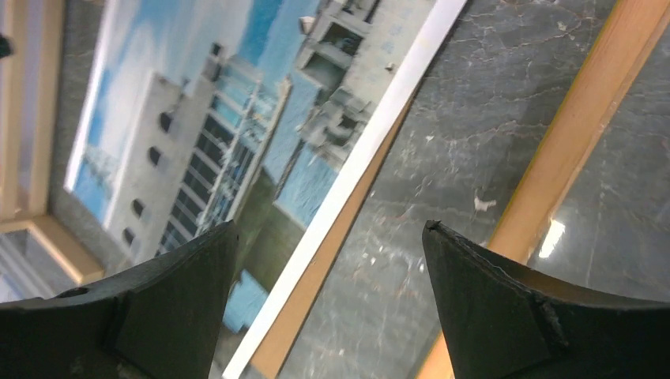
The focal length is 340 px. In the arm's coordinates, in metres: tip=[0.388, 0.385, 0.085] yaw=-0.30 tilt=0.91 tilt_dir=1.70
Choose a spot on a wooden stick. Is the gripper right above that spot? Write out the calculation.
Wooden stick: at (636, 24)
Spot straight below the gripper: (381, 210)
Gap right in the picture: about 0.111 m
Gap up in the picture: about 0.082 m
Picture right, in the arm's axes = (cos(yaw), sin(yaw)) = (cos(-0.30), sin(-0.30)) = (0.955, -0.296)
Picture up, in the arm's axes = (-sin(yaw), cos(yaw)) = (0.296, 0.955)
Move = gap right * picture right + gap up * picture up = 0.111 * (0.955, -0.296) + 0.082 * (0.296, 0.955) = (0.130, 0.045) m
Target = tip + move = (0.388, 0.385) + (0.130, 0.045) = (0.518, 0.430) m
Length of the move = sqrt(0.130^2 + 0.045^2) = 0.138 m
Lined up (within 0.02 m)? 0.138 >= 0.02, so no
